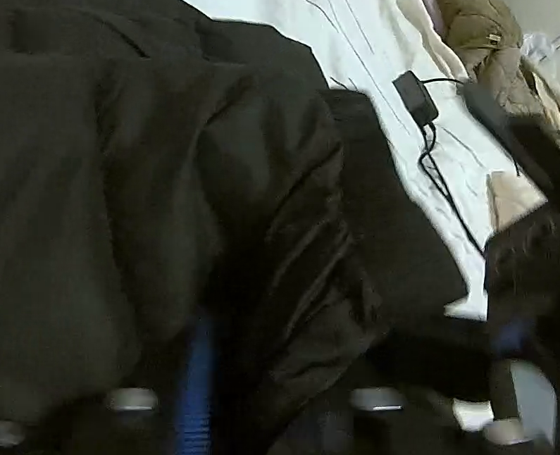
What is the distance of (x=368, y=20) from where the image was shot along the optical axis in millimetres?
550

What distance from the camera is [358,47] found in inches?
19.33

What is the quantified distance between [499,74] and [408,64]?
0.220 m

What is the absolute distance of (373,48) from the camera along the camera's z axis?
0.521m

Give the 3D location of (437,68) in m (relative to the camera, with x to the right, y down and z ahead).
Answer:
(0.246, -0.242, 0.610)

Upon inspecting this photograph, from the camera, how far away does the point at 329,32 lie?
45.3 cm

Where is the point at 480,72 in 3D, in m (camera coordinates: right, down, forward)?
(0.357, -0.266, 0.670)

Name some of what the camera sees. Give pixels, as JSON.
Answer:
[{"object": "charger cable", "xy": [421, 106]}]

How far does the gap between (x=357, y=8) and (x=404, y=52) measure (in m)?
0.098

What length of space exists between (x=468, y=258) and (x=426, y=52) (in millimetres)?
362

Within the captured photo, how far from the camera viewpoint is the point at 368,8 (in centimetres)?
57.0

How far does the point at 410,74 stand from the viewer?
1.740ft

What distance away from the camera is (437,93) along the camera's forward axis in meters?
0.564

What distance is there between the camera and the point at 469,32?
65.6 centimetres

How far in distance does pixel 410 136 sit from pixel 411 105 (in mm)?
56
